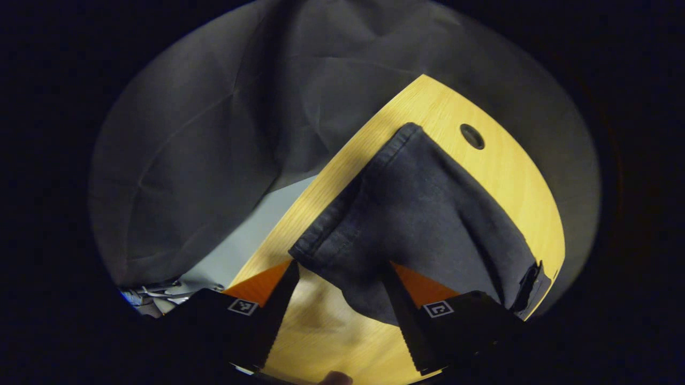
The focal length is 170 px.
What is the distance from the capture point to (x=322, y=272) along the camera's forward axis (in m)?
0.14

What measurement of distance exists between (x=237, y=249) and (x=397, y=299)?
111.8 cm

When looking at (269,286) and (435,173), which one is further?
(435,173)

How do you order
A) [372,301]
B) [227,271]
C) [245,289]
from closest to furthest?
[245,289], [372,301], [227,271]

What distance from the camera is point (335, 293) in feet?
0.44

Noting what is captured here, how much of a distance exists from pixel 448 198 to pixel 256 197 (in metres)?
0.78

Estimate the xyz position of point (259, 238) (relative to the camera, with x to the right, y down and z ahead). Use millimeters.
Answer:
(-508, 293, 947)

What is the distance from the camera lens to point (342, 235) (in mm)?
144

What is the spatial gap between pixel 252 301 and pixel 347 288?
0.09m

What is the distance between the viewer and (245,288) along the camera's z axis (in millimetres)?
76

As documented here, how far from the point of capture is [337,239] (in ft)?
0.47

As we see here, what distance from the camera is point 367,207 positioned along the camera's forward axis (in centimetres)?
15.2

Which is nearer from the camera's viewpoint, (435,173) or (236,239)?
(435,173)

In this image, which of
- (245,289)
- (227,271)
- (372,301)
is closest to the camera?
(245,289)

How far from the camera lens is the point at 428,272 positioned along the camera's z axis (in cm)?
13.7

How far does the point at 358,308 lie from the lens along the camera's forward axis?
127 mm

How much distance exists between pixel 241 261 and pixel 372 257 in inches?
43.47

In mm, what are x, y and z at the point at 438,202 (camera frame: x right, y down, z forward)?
(98, 6, 155)

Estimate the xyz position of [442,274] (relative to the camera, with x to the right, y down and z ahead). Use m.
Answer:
(0.103, 0.089, 0.136)

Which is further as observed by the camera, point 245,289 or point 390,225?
point 390,225

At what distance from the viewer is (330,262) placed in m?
0.14

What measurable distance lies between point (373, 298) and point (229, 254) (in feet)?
3.66

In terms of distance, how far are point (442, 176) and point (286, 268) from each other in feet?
0.59
